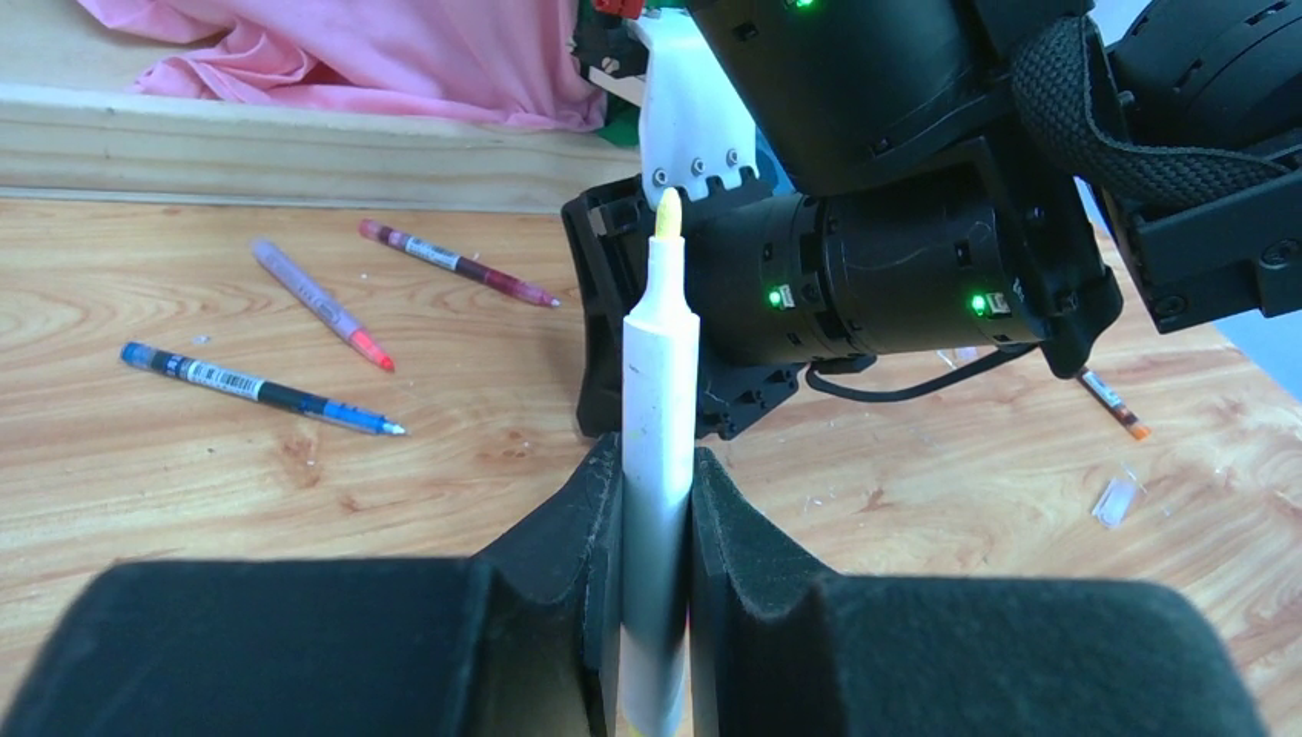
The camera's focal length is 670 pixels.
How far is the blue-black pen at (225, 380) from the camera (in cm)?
27.9
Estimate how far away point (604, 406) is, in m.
0.29
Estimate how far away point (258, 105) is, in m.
0.37
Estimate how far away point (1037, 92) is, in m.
0.13
